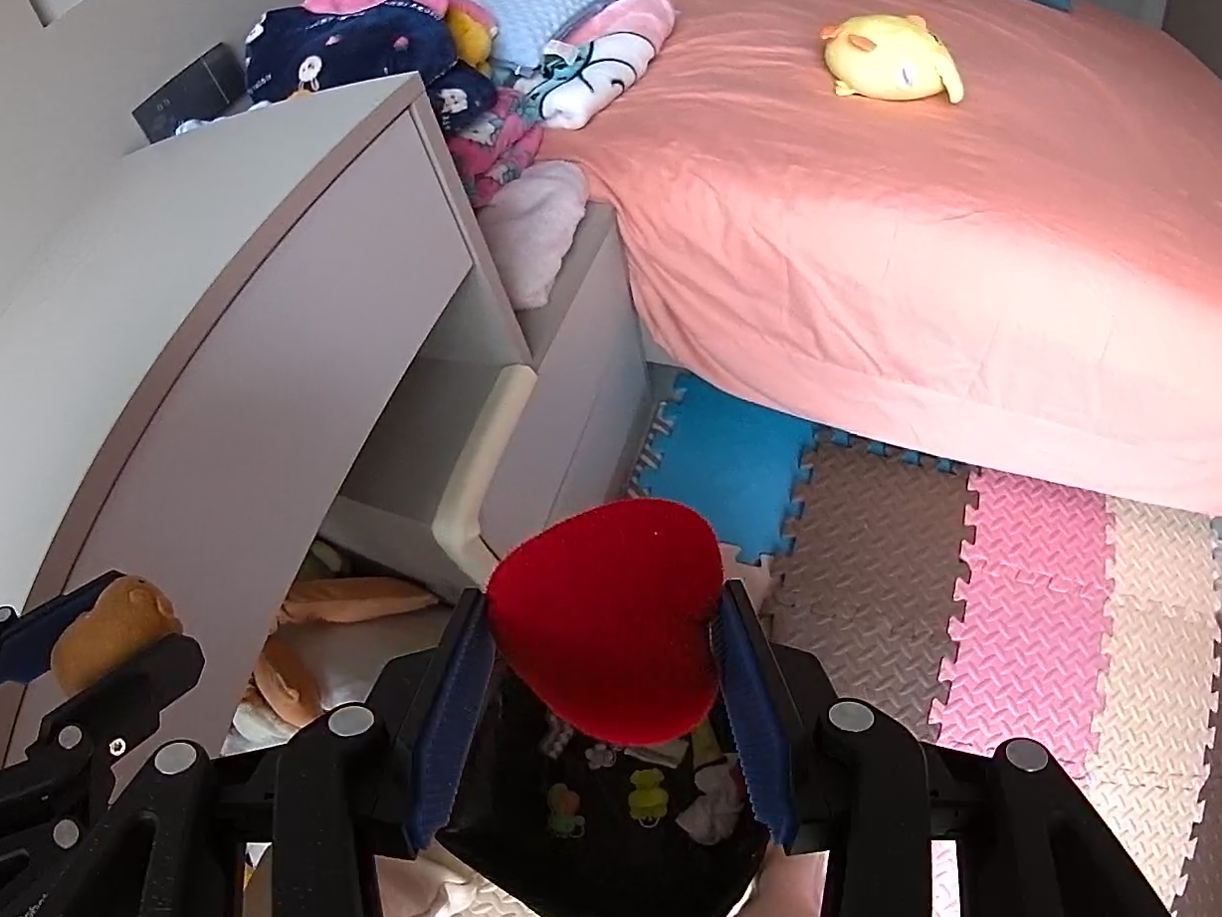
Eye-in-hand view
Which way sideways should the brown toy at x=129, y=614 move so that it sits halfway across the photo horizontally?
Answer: Right.
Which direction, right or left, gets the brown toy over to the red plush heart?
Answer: Right.
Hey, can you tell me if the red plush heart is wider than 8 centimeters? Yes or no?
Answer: No.
